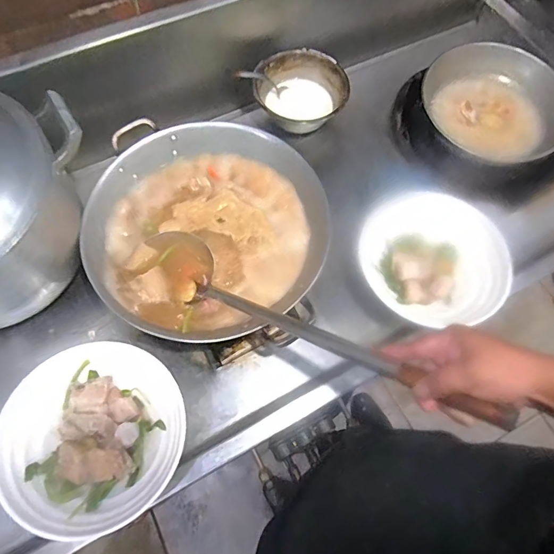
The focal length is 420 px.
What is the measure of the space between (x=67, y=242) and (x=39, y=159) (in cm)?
12.1

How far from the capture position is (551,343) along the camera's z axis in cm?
150.3

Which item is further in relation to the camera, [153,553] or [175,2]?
[153,553]

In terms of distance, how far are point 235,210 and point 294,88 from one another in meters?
0.314

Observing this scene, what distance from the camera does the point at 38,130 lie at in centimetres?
54.3

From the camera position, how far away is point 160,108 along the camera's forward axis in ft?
2.685

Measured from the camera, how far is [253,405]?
0.633 m

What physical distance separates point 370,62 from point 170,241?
774 mm

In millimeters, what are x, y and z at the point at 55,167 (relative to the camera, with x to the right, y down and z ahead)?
(-284, -140, 539)

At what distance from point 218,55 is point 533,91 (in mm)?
622

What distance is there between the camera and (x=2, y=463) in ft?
1.639

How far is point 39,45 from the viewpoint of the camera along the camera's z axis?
633 mm

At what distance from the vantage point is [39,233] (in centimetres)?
55.6

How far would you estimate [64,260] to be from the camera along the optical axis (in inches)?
23.84

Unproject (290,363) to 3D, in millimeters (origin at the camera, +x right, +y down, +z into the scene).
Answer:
(20, 135, 659)

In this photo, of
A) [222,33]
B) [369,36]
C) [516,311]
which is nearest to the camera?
[222,33]

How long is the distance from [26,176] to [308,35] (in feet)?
2.190

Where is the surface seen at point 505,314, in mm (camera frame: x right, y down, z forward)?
(844, 139, 1558)

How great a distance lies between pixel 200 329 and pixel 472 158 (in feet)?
1.991

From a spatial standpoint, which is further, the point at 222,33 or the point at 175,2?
the point at 222,33

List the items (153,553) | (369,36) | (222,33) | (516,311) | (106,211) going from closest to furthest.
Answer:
1. (106,211)
2. (222,33)
3. (369,36)
4. (153,553)
5. (516,311)

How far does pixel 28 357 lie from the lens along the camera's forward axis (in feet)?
2.129

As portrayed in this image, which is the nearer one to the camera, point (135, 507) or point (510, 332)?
point (135, 507)
